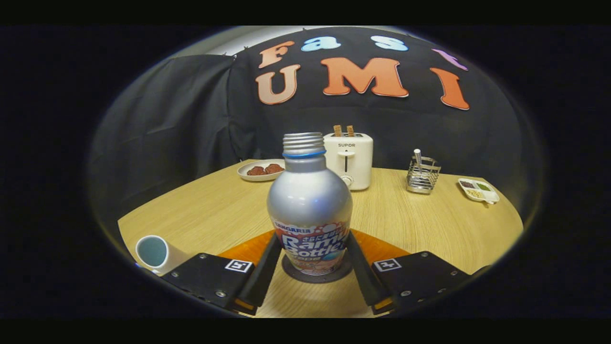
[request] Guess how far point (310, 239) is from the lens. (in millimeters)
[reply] roughly 98 millimeters
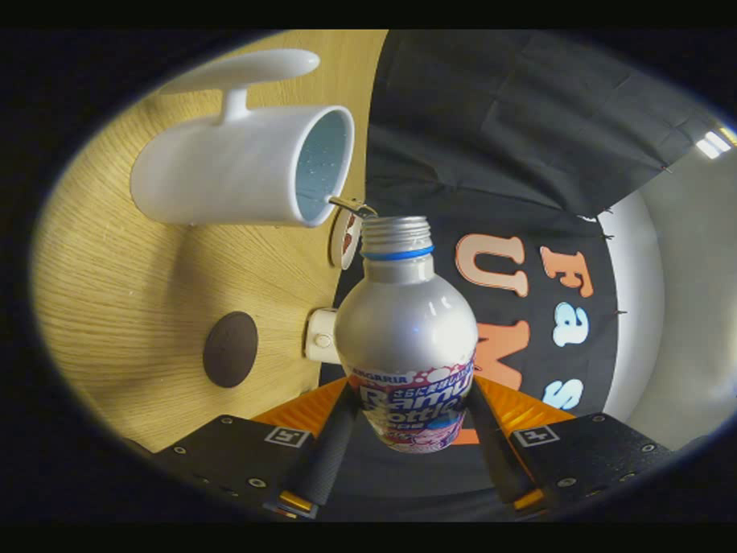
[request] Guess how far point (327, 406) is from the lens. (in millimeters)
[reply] roughly 105 millimeters
